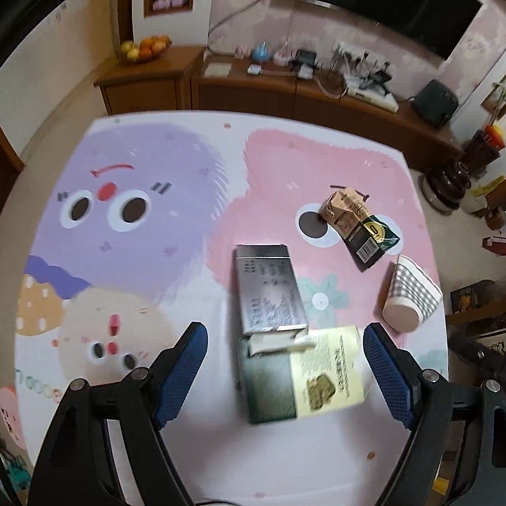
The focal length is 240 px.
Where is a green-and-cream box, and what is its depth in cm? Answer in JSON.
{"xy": [307, 380], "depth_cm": 21.5}
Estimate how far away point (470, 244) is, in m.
1.360
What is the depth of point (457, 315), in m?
0.970
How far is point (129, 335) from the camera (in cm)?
21.8
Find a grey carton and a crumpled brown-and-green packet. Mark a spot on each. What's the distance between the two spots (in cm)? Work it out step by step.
Grey carton: at (270, 290), depth ≈ 24.1 cm
Crumpled brown-and-green packet: at (357, 226), depth ≈ 29.3 cm
Difference across the image ≈ 13.1 cm
Depth difference = 29.3 − 24.1 = 5.2 cm
Straight-line distance = √(difference across the image² + depth difference²) = √(13.1² + 5.2²) = 14.1 cm
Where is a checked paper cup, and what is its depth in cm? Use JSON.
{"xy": [410, 296], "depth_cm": 25.7}
